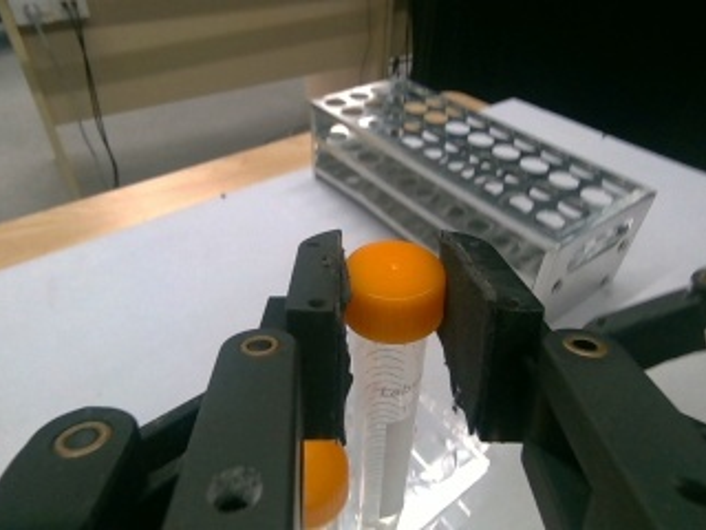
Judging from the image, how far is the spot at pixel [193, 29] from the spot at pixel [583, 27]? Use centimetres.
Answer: ~103.8cm.
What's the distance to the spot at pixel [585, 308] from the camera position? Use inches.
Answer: ~12.5in.
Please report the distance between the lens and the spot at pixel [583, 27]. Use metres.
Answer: ~1.047m.
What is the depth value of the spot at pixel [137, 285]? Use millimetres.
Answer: ~322mm.
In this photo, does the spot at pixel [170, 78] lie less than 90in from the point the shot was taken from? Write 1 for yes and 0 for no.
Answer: 1
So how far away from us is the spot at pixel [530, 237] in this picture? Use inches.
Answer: ~10.3in.
